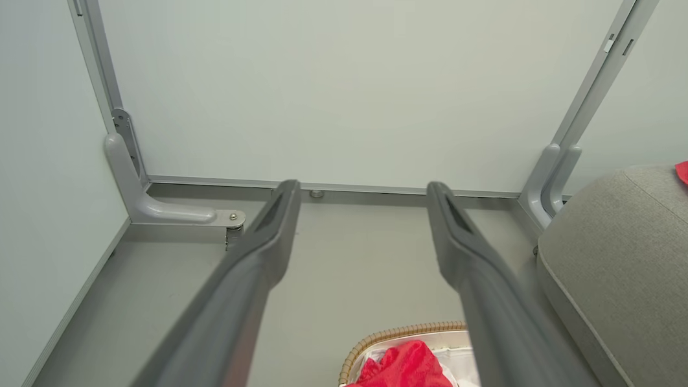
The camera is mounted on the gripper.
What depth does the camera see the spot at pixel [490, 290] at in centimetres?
6.9 centimeters
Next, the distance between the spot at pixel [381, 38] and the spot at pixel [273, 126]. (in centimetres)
27.7 centimeters
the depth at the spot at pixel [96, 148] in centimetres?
49.2 centimeters
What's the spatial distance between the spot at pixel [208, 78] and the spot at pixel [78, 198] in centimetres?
28.8 centimeters
